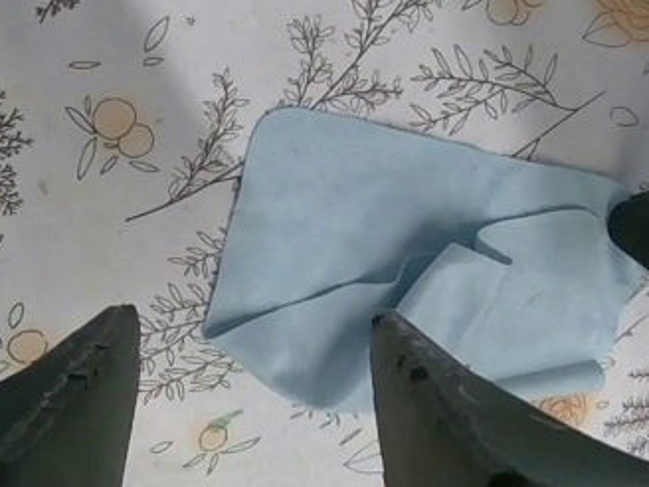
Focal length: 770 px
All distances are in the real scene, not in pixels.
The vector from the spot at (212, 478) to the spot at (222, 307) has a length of 0.053 meters.
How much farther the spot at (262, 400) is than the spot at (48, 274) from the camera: 0.035 meters.
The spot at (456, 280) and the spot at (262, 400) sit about 0.063 meters from each other.
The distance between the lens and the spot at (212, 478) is 0.220 meters.
